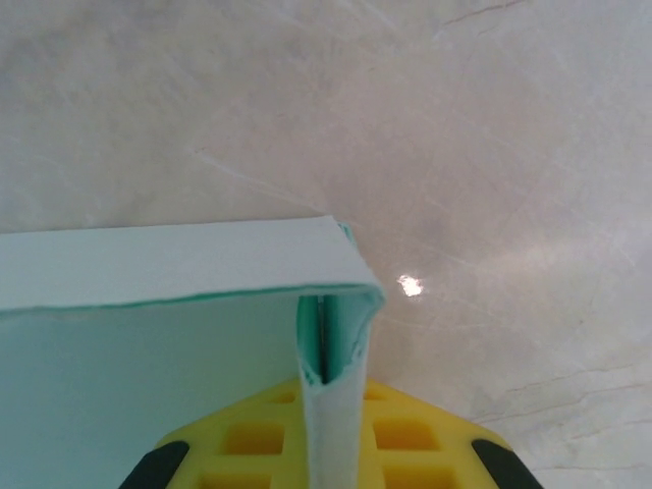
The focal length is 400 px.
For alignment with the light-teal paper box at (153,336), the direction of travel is left.
